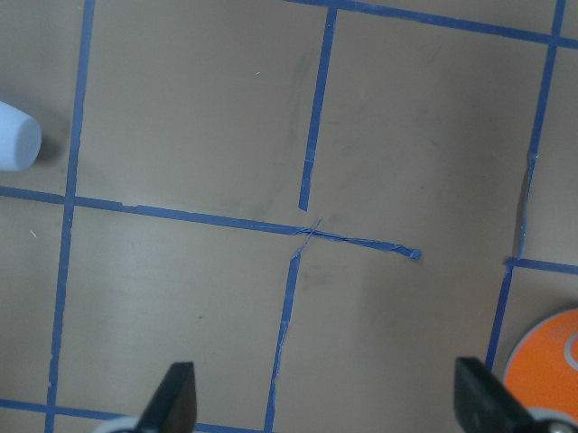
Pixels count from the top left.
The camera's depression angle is 83 deg.
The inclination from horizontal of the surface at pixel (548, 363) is 1 deg.
